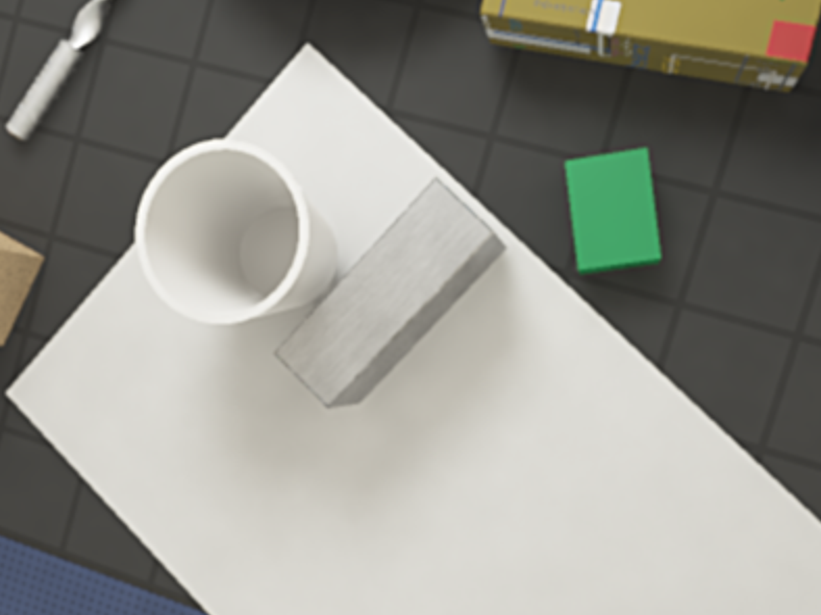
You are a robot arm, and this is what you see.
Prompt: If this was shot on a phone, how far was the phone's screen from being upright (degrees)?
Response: 78°.

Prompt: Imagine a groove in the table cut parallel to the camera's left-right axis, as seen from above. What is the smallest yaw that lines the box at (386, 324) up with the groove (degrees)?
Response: 46°.

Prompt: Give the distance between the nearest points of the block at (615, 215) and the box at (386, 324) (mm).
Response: 29mm.

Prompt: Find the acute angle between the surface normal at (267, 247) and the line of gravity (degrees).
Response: 0°.

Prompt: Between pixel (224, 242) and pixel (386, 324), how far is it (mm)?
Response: 96mm.

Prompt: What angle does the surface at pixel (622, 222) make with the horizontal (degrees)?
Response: 0°.

